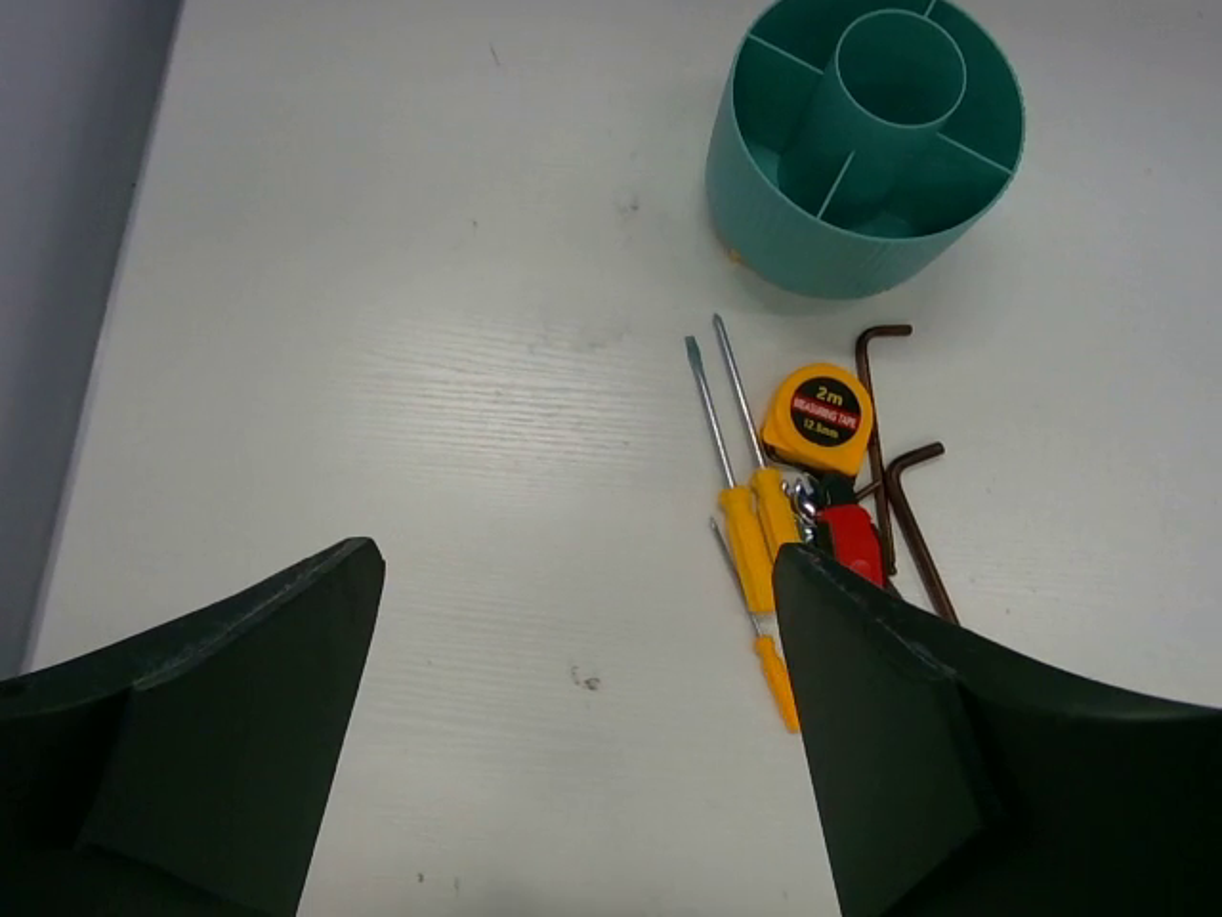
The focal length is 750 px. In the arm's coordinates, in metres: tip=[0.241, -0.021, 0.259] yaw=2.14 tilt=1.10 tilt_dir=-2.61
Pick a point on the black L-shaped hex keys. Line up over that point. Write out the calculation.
Black L-shaped hex keys: pixel (913, 459)
Going straight down, the gripper lands at: (558, 602)
Offset right in the image ~ 0.197 m
Offset up in the image ~ 0.079 m
Image right, in the arm's axes = (cos(yaw), sin(yaw)) = (cos(2.14), sin(2.14)) = (-0.539, 0.842)
Image up, in the arm's axes = (-sin(yaw), cos(yaw)) = (-0.842, -0.539)
Move = offset right * image right + offset up * image up = 0.197 * (-0.539, 0.842) + 0.079 * (-0.842, -0.539) = (-0.173, 0.123) m
Target = tip + move = (0.241, -0.021) + (-0.173, 0.123) = (0.068, 0.102) m
Length of the move = sqrt((-0.173)**2 + 0.123**2) = 0.212 m
Lined up to begin with (within 0.02 m)? 0.212 >= 0.02, so no
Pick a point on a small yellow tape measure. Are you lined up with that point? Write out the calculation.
Small yellow tape measure: pixel (816, 411)
Going straight down, the gripper lands at: (558, 602)
Offset right in the image ~ 0.137 m
Offset up in the image ~ 0.101 m
Image right, in the arm's axes = (cos(yaw), sin(yaw)) = (cos(2.14), sin(2.14)) = (-0.539, 0.842)
Image up, in the arm's axes = (-sin(yaw), cos(yaw)) = (-0.842, -0.539)
Move = offset right * image right + offset up * image up = 0.137 * (-0.539, 0.842) + 0.101 * (-0.842, -0.539) = (-0.159, 0.061) m
Target = tip + move = (0.241, -0.021) + (-0.159, 0.061) = (0.082, 0.040) m
Length of the move = sqrt((-0.159)**2 + 0.061**2) = 0.170 m
Lined up (within 0.02 m)? 0.170 >= 0.02, so no
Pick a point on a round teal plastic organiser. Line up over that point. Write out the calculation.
Round teal plastic organiser: pixel (821, 239)
Going straight down, the gripper lands at: (558, 602)
Offset right in the image ~ 0.120 m
Offset up in the image ~ 0.165 m
Image right, in the arm's axes = (cos(yaw), sin(yaw)) = (cos(2.14), sin(2.14)) = (-0.539, 0.842)
Image up, in the arm's axes = (-sin(yaw), cos(yaw)) = (-0.842, -0.539)
Move = offset right * image right + offset up * image up = 0.120 * (-0.539, 0.842) + 0.165 * (-0.842, -0.539) = (-0.204, 0.012) m
Target = tip + move = (0.241, -0.021) + (-0.204, 0.012) = (0.037, -0.009) m
Length of the move = sqrt((-0.204)**2 + 0.012**2) = 0.204 m
Lined up to begin with (within 0.02 m)? 0.204 >= 0.02, so no
